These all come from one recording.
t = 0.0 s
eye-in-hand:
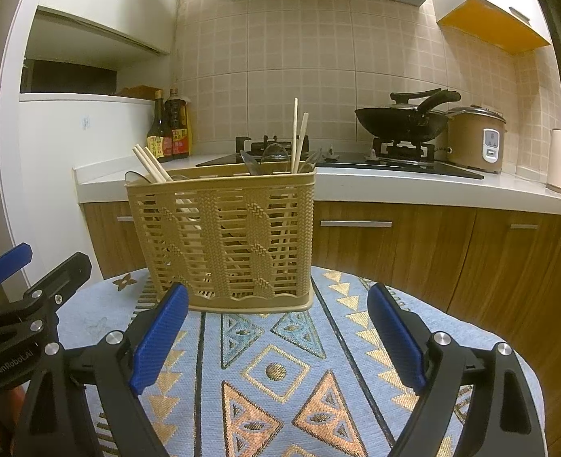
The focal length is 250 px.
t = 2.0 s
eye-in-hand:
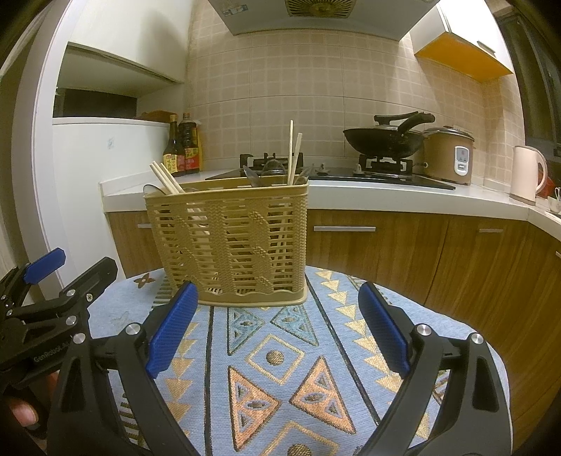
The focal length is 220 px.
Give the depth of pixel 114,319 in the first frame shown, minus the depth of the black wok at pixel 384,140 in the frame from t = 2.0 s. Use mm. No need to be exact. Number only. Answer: -354
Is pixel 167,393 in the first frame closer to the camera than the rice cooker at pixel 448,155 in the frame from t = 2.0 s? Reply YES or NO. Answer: YES
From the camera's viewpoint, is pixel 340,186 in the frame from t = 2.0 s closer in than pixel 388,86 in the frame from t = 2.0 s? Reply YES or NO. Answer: YES
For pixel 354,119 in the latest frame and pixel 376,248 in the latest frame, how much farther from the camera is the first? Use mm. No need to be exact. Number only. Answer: 404
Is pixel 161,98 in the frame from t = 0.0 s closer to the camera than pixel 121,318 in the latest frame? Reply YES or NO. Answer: NO
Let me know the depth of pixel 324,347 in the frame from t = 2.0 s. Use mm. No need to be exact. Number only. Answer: 191
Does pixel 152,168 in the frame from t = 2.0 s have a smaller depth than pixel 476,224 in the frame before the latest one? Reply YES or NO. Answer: YES
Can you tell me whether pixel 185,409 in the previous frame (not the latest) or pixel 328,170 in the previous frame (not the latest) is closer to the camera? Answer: pixel 185,409 in the previous frame (not the latest)
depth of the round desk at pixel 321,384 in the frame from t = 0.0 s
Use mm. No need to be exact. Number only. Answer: 172
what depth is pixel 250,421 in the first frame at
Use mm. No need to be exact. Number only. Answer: 141
